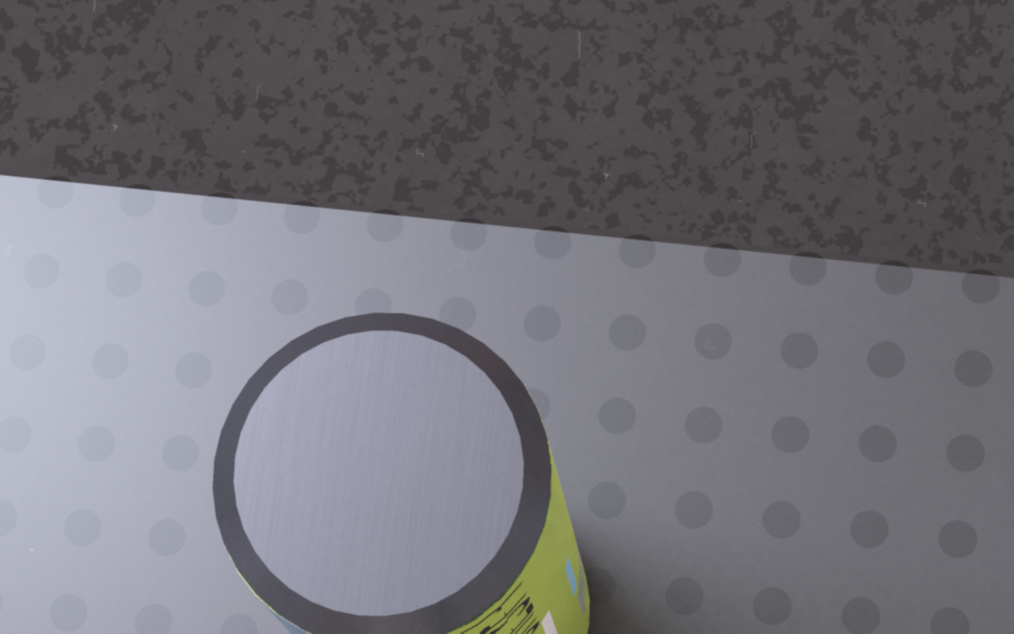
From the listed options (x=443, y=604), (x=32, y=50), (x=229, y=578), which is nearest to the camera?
(x=443, y=604)

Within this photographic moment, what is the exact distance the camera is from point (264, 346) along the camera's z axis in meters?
0.600

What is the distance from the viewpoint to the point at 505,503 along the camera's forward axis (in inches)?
17.77

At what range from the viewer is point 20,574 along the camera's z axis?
23.30 inches

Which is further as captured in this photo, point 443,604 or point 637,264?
point 637,264

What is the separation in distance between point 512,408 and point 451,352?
13 millimetres

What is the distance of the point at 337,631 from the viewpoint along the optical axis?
0.451 m

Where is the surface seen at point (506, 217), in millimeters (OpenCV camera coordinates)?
(0, -43, 1278)

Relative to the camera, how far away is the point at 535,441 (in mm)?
456

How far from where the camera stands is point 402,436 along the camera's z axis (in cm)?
45.5

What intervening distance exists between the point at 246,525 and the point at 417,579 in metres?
0.028

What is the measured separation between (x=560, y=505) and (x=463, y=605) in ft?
0.119

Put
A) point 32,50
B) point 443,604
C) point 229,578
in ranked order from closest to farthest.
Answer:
point 443,604 < point 229,578 < point 32,50

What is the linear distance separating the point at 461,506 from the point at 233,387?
0.510ft

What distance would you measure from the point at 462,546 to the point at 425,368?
0.029 metres

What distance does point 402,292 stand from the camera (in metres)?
0.601

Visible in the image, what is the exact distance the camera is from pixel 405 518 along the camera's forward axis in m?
0.452

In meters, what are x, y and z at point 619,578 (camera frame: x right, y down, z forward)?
(0.022, 0.052, 0.583)

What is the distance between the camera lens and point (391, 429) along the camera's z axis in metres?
0.456

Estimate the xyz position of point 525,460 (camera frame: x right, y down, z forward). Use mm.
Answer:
(3, 22, 453)

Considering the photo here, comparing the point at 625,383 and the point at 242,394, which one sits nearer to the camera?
the point at 242,394

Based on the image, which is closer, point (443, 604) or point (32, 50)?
point (443, 604)

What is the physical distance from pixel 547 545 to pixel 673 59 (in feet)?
2.758
